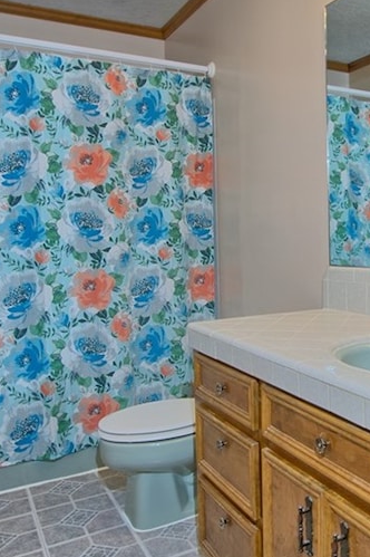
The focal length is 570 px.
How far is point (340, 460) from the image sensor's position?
1.14 m

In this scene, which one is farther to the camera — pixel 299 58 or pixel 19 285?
pixel 19 285

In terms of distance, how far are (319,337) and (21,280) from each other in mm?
1521

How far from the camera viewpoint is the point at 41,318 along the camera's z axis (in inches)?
104

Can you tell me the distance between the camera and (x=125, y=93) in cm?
276

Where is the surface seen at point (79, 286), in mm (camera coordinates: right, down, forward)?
(-481, 41, 2705)

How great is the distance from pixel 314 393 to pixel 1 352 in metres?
1.76

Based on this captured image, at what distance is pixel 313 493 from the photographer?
123cm

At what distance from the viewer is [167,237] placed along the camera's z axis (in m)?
2.86

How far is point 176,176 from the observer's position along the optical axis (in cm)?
287

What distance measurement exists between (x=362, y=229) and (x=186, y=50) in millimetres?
1715

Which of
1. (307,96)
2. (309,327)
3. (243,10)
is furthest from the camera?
(243,10)

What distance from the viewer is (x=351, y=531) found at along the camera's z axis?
1.10 metres

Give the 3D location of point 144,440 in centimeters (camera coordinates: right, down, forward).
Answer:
(-15, 61, 214)

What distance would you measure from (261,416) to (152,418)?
36.5 inches

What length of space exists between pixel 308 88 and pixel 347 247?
24.0 inches

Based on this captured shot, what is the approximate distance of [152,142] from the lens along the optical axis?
2.83 metres

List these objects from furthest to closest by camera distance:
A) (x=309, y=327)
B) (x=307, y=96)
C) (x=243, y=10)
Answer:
(x=243, y=10), (x=307, y=96), (x=309, y=327)

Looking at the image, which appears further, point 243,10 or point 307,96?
point 243,10

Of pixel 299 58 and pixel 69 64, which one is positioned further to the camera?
pixel 69 64

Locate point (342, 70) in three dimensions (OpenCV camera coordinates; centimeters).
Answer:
(54, -70, 194)

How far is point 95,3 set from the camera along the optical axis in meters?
3.04

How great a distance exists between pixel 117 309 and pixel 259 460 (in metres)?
1.44
